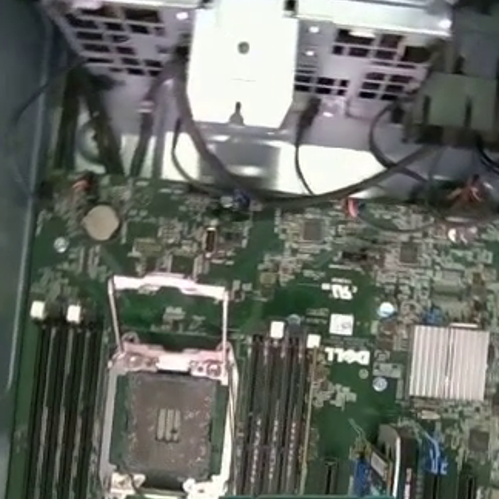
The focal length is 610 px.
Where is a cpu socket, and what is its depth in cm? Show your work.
Location: (167, 447)
Edge pixels: (106, 392), (234, 398)
Size in the image = √((234 - 106)² + (398 - 392)²) = 128 px
Physical size ≈ 7.4 cm
Distance from the camera = focal length · physical size / size in the image = 610 · 7.4 / 128 = 35.3 cm
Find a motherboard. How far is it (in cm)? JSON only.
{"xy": [217, 350], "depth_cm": 35.5}
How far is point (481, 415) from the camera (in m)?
0.359
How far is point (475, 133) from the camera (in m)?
0.294
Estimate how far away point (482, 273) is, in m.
0.362
